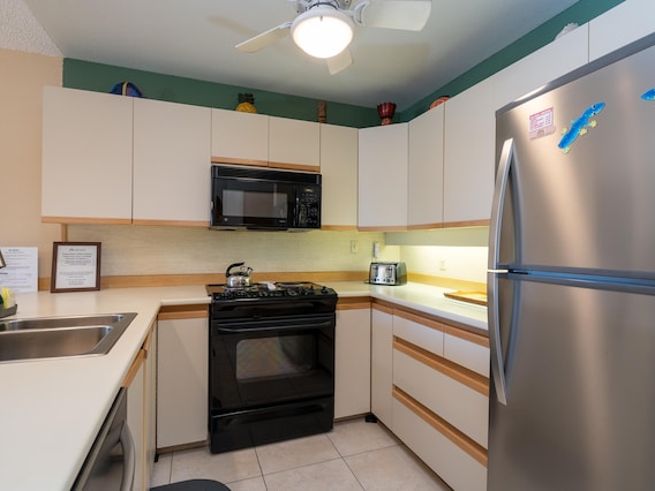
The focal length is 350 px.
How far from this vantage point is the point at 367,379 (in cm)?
233

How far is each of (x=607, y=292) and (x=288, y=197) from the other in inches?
71.9

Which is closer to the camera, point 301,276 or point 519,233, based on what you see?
point 519,233

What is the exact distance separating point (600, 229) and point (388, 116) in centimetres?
207

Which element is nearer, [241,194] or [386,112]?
[241,194]

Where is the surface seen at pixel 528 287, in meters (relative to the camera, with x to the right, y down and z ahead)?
(0.63, 0.13, 1.08)

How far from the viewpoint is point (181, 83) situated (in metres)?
2.53

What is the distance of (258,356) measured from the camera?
6.86 ft

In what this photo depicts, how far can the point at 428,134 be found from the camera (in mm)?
2265

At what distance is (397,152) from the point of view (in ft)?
8.38

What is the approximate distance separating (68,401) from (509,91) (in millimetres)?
1972

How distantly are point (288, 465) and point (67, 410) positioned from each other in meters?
1.55

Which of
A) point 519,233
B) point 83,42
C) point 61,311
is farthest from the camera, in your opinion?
point 83,42

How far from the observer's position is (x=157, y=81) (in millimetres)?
2472

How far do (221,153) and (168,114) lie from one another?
0.38 metres

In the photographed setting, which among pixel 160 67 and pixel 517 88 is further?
pixel 160 67

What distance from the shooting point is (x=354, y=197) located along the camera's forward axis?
2.63 metres

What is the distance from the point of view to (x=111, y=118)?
6.83 feet

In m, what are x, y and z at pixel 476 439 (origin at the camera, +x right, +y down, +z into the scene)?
(0.64, 0.83, 1.48)

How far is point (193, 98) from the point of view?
2551 millimetres

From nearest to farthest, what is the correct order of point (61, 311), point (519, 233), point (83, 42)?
point (519, 233) → point (61, 311) → point (83, 42)

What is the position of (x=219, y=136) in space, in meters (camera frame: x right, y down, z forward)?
(-0.71, -0.72, 2.29)

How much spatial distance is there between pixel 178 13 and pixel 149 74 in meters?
0.78
